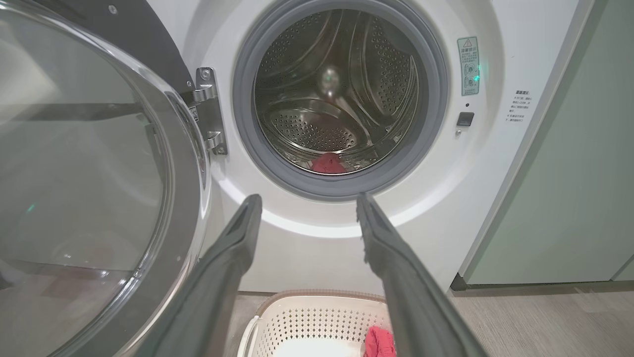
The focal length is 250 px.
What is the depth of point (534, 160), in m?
0.405
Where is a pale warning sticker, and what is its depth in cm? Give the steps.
Pixel: (467, 65)
Opposite edges: (467, 37), (472, 94)
Size in pixels = √((472 − 467)² + (94 − 37)²) = 57 px
Actual size ≈ 8.2 cm
Depth = focal length × actual size ÷ size in pixels = 250 × 8.2 ÷ 57 = 36.0 cm
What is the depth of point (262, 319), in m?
0.452
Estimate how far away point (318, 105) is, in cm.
78.4
